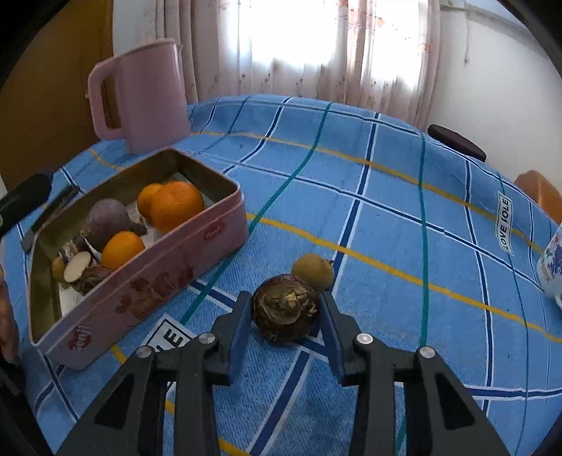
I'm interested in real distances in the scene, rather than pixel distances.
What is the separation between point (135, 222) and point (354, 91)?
4.769 ft

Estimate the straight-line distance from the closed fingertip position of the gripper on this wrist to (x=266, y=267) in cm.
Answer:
3.4

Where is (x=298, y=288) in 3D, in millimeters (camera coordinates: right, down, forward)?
(8, 25, 112)

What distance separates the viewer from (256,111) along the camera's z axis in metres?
0.321

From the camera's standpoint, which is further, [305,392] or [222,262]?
[222,262]

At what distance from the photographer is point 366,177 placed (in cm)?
24.3

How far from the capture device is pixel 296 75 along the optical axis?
91.0 cm

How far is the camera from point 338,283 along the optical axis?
0.146m

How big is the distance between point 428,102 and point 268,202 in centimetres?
233.5

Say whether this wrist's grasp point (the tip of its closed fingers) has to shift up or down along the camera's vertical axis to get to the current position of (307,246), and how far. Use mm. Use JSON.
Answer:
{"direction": "up", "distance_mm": 32}

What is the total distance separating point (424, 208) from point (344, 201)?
0.101 metres

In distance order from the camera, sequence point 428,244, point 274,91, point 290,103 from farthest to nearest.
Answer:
point 274,91 > point 290,103 > point 428,244

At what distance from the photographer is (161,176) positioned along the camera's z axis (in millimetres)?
223

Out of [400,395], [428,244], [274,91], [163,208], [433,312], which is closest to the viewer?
[400,395]

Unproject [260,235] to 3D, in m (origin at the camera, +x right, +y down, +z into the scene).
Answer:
(-0.018, -0.005, 0.177)

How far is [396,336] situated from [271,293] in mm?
88

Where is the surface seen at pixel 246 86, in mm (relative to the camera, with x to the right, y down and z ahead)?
(-177, -737, 822)

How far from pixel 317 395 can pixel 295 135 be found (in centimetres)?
31.6

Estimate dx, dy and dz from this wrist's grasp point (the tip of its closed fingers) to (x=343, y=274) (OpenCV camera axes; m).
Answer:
(0.042, -0.012, 0.022)

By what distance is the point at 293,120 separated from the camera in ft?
0.985

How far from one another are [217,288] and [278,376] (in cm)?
7.2

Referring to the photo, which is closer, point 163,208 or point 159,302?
point 159,302

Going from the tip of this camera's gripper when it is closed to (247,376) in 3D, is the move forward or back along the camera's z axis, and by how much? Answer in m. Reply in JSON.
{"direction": "back", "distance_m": 0.025}

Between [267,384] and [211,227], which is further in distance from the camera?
[211,227]

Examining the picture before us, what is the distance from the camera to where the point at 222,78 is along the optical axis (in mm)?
741

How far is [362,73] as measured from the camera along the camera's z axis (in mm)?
1024

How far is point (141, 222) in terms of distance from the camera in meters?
0.186
